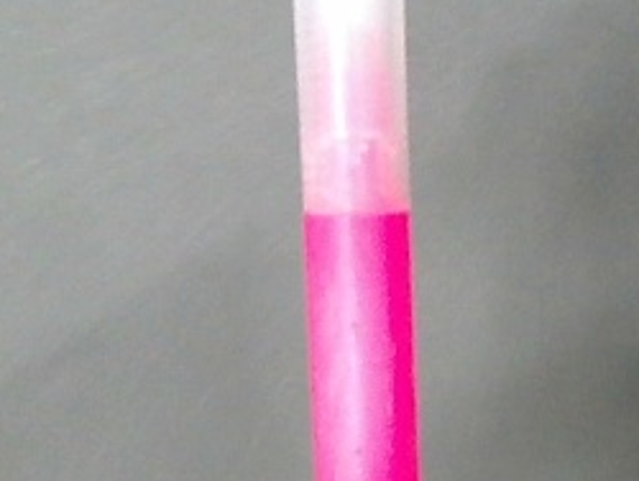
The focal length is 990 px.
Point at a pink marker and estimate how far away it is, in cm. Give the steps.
Pixel: (364, 449)
Endpoints: (311, 397), (418, 393)
Span in pixels = √((418 − 311)² + (397 − 393)²) = 107 px
Physical span ≈ 1.6 cm
Distance from the camera = focal length × physical span / span in pixels = 990 × 1.6 / 107 = 14.8 cm
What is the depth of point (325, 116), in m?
0.138
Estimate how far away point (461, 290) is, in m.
0.270
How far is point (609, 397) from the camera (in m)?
0.276
